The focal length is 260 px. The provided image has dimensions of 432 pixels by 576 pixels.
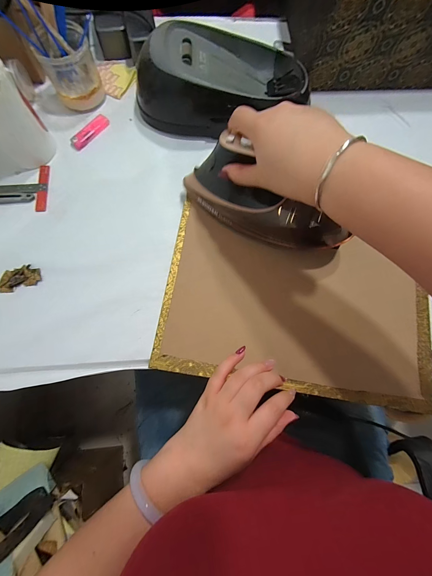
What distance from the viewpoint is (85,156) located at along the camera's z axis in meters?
0.438

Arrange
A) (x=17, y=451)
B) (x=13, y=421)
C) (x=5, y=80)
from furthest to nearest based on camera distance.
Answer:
1. (x=13, y=421)
2. (x=17, y=451)
3. (x=5, y=80)

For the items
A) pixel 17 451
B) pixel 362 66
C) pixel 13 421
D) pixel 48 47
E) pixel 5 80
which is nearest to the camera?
pixel 5 80

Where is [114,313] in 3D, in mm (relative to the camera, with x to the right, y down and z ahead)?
(-154, 38, 391)

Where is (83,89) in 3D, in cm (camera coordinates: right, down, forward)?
(-22.4, -33.5, 43.5)

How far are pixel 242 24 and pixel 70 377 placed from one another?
72.5 centimetres

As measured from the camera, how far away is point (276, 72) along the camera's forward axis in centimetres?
46.4

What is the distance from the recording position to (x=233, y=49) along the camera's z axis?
444mm

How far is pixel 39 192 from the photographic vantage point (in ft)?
1.354

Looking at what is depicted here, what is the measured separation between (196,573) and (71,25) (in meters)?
0.670

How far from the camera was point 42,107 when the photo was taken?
45.8 cm

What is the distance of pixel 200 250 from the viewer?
0.392 meters

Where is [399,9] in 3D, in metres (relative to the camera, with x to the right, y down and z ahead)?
(0.273, -0.416, 0.386)

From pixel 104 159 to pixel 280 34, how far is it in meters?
0.454

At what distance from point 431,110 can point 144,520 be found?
79.0 cm

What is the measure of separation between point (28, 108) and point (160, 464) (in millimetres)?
512

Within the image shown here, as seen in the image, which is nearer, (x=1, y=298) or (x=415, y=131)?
(x=1, y=298)

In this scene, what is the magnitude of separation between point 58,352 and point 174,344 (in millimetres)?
170

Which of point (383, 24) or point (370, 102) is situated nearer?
point (383, 24)

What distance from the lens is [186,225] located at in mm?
399

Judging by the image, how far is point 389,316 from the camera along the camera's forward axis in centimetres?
38.1

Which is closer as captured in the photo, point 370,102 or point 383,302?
point 383,302

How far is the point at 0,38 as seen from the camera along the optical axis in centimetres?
40.8
